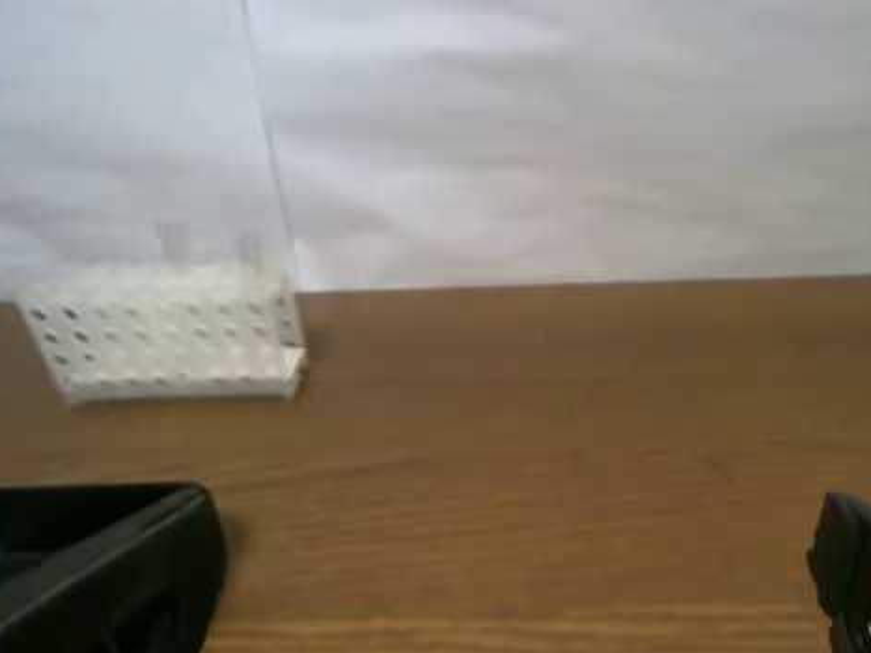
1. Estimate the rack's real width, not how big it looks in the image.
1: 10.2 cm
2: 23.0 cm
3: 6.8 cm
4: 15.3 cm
1
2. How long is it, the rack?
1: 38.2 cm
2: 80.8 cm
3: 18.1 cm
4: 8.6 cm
3
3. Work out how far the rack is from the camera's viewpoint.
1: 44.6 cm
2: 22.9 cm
1
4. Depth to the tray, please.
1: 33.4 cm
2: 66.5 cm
1
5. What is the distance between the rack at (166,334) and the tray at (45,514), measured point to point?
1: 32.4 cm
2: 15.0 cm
2
